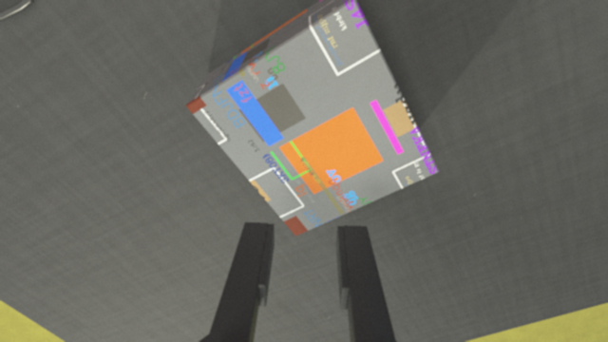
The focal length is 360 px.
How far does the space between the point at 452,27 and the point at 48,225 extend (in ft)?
1.009

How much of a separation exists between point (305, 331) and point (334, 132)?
24.1cm

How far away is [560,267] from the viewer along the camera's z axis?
0.970 feet

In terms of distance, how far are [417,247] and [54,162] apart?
268 millimetres

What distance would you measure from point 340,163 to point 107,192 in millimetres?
173

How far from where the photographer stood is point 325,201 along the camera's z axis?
0.658 feet

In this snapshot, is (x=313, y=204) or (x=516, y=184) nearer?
(x=313, y=204)

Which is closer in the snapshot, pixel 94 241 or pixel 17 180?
pixel 17 180

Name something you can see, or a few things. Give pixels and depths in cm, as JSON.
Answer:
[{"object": "box", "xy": [314, 117], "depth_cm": 17.2}]

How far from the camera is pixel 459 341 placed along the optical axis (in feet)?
1.162

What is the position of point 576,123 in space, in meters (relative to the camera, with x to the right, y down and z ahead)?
(0.169, -0.030, 0.224)

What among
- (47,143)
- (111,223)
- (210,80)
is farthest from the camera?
(111,223)

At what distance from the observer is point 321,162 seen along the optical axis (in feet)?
0.612

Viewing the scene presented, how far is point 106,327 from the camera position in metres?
0.343

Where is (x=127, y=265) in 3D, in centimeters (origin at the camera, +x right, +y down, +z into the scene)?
(-14.5, 7.8, 29.6)

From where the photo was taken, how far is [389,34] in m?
0.196

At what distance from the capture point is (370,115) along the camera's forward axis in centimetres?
17.2

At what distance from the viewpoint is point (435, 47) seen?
0.199 m
